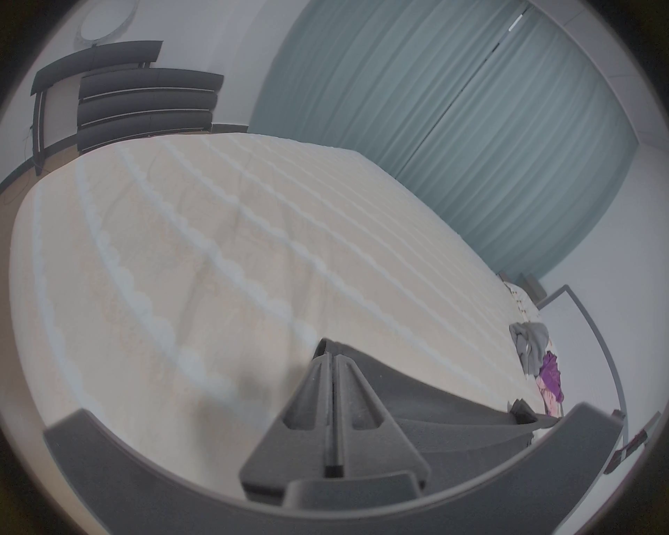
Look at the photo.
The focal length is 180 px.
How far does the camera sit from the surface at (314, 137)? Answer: 140.6 cm
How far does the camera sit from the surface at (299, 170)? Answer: 37.7 cm
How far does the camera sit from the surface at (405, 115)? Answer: 104.8 cm
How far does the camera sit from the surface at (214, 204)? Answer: 18.8 cm
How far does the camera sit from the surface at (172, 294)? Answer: 10.9 cm
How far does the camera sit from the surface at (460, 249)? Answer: 75.0 cm
